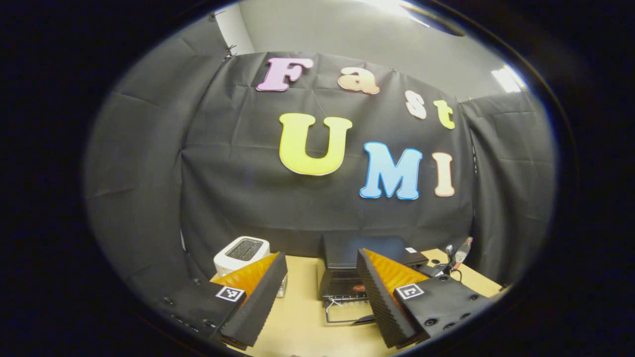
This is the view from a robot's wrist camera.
Prompt: Pixel <220, 89> vs pixel <322, 291>, which is nearer the lens? Tell me briefly.
Response: Looks like pixel <322, 291>.

Prompt: The black electric oven at <344, 252> and pixel <306, 249>: distance? Give it in mm. Tell me briefly.
Response: They're about 317 mm apart.

Prompt: Could you figure out which of pixel <306, 249> and the black electric oven at <344, 252> is farther away? Tell me briefly.
Response: Pixel <306, 249>, I'd say.

Prompt: distance camera pixel <200, 191>
Give it in mm. Tell me briefly.
Response: The depth is 612 mm.

Prompt: Tell me how far into the scene pixel <398, 135> sits, measured from the camera. Give it in mm. Tell me briefly.
Response: Close to 764 mm.

Prompt: In this picture, how far from the camera is pixel <214, 85>? Give it in mm. Tell me briefly.
Response: It's roughly 590 mm from the lens.

